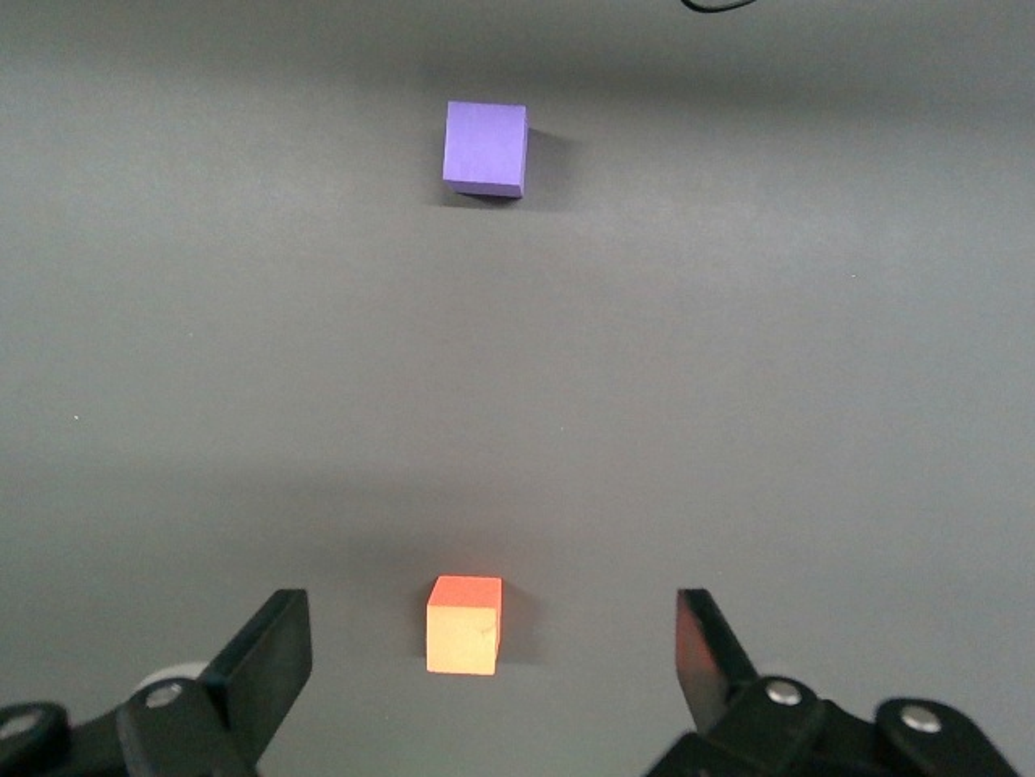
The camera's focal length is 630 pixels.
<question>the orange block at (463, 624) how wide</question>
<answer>66 mm</answer>
